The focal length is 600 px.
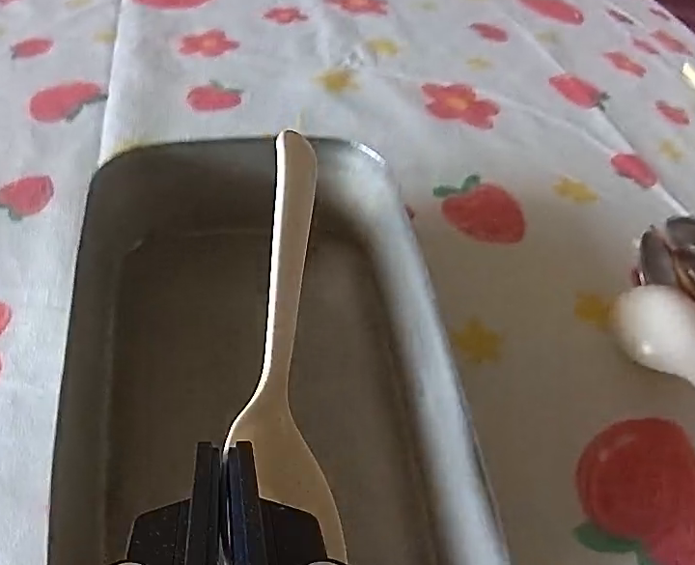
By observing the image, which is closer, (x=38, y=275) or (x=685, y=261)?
(x=38, y=275)

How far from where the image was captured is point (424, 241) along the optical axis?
29.6 cm

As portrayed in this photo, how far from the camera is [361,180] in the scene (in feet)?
0.833

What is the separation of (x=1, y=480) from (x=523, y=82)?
427 millimetres

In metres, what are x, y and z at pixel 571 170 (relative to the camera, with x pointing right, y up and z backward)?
(0.146, 0.071, -0.359)

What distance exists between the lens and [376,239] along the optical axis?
263 mm

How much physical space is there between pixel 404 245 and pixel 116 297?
0.123 metres

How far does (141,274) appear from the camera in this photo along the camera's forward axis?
0.831ft

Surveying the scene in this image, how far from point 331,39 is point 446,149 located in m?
0.150

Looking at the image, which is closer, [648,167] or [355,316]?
[355,316]

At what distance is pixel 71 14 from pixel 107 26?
51 mm

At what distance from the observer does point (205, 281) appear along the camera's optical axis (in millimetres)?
257

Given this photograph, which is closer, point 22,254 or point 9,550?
point 9,550

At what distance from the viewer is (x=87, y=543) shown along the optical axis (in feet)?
0.514

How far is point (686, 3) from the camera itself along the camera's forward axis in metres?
1.041

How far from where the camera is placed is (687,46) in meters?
0.584

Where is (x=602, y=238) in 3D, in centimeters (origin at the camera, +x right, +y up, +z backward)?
(14.9, 2.6, -32.1)

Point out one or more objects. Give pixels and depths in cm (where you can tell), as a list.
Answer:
- grey metal tray (419, 332): 21.2 cm
- white tablecloth (225, 61): 39.1 cm
- cream rice spoon (287, 332)
